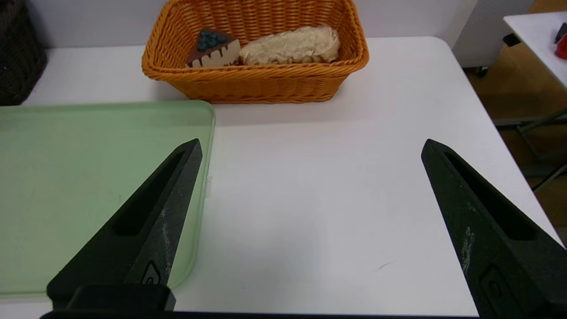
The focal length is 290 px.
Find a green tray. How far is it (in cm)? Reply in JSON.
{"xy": [83, 152], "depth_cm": 40.0}
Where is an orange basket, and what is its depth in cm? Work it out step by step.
Position in the image: (284, 83)
Opposite edges: (145, 51), (367, 51)
Apparent size = 367 - 145 = 222 px
Actual size ≈ 31.6 cm
Depth = focal length · actual size / apparent size = 290 · 31.6 / 222 = 41.3 cm
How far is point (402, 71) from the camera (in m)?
0.518
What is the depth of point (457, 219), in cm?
9.6
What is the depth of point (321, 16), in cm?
52.7
